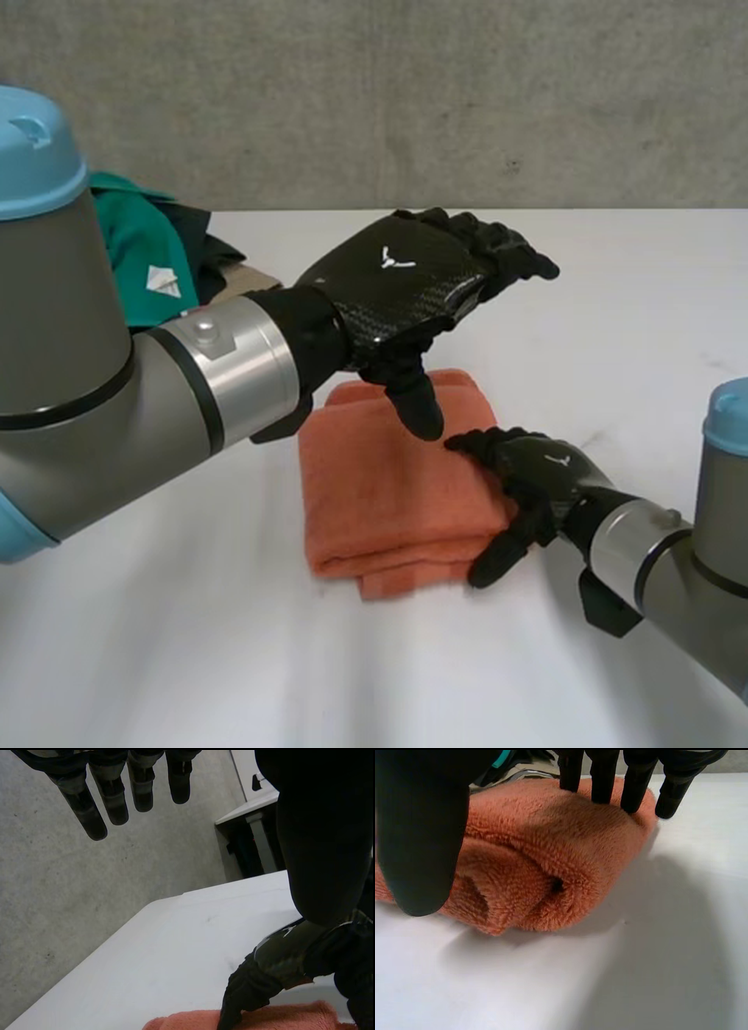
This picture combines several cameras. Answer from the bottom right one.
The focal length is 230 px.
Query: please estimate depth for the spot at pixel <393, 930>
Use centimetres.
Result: Around 23.0 cm.
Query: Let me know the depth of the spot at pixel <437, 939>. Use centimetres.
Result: 21.1 cm from the camera.
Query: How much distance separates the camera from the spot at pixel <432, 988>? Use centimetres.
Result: Maybe 17.6 cm.
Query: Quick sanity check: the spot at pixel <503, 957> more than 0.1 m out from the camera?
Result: Yes.
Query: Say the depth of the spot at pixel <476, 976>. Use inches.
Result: Somewhere near 6.9 in.
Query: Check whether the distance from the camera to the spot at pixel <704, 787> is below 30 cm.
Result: No.
